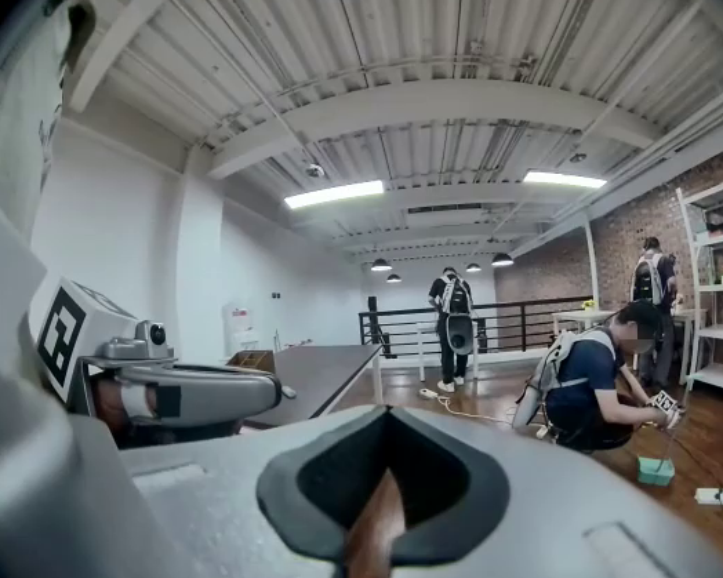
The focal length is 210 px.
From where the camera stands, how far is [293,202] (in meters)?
2.268

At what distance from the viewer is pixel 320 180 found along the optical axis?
2.732m

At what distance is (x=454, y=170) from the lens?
248.4cm

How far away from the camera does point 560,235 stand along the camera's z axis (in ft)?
9.515

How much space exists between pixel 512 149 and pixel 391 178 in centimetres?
161.2

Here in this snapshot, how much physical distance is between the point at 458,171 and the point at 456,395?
2856 mm

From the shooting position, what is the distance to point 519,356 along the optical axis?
256.8 cm

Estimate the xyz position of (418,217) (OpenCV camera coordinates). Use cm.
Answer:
(95.1, -123.7, 340.2)

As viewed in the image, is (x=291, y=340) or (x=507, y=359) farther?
(x=291, y=340)

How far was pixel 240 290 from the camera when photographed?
2557 millimetres

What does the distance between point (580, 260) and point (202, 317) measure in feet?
17.778

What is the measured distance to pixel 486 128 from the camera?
1.681 metres

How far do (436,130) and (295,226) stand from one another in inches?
102.46

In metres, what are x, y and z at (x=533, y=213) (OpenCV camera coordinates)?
(3.057, -1.467, 2.980)

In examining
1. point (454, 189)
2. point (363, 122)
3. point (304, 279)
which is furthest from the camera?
point (304, 279)

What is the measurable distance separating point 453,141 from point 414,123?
20.64 inches

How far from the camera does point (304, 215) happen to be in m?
3.428

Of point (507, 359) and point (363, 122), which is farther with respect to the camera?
point (507, 359)

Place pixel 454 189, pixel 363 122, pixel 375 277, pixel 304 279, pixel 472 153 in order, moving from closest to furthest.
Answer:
pixel 363 122 < pixel 472 153 < pixel 454 189 < pixel 304 279 < pixel 375 277

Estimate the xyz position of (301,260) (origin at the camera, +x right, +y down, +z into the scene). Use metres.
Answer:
(-1.122, -0.546, 3.894)

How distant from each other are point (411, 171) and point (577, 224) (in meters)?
3.011

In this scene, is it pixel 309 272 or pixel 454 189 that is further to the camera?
pixel 309 272

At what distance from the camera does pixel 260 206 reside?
9.183 feet
